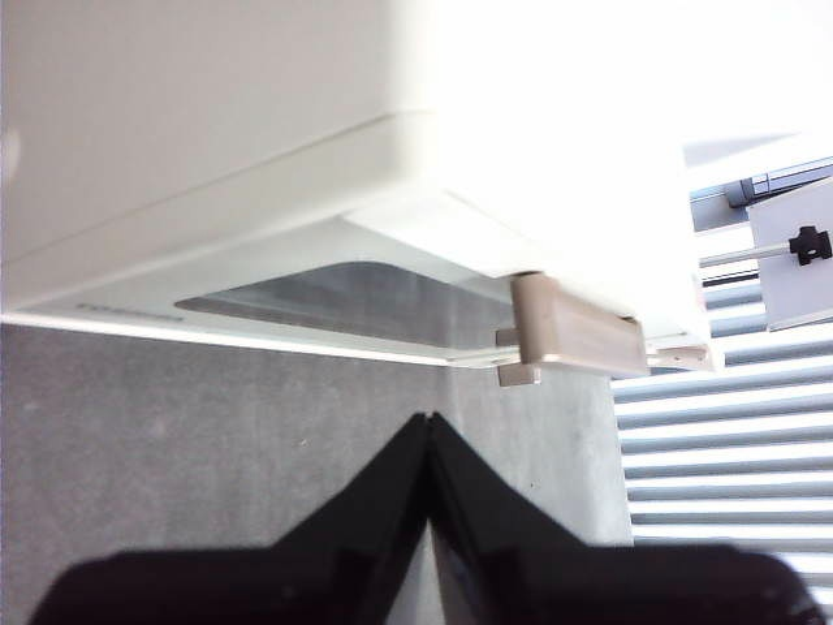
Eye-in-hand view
Give the straight-line distance between the handle seen at <579, 332> and the tool tip. -> That's about 87 mm.
